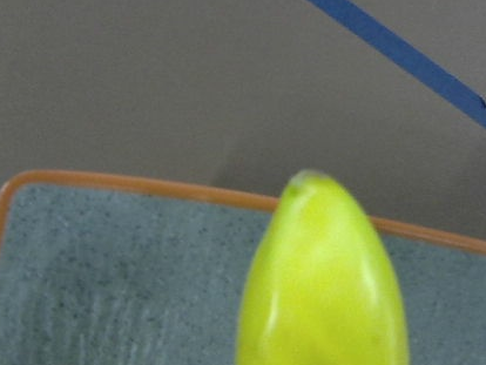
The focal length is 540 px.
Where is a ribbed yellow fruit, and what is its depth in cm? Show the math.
Location: (322, 364)
Opposite edges: (242, 300), (400, 300)
Apparent span = 400 - 242 = 158 px
Actual span ≈ 3.9 cm
Distance from the camera = focal length · actual span / apparent span = 540 · 3.9 / 158 = 13.3 cm
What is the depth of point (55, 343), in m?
0.151
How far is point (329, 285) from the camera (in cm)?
12.5
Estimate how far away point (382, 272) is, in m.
0.125
